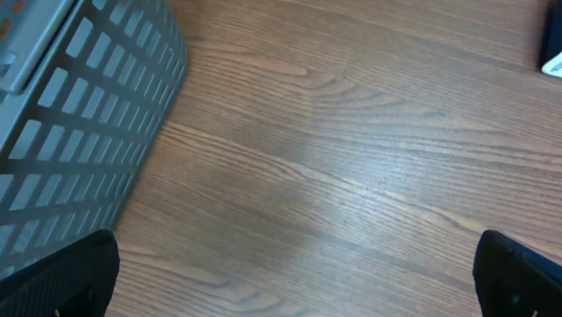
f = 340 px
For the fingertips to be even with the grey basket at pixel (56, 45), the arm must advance 5 in.
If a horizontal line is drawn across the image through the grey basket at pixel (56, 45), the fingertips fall below it.
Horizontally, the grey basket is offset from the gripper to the left.
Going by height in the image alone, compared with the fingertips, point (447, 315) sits lower.
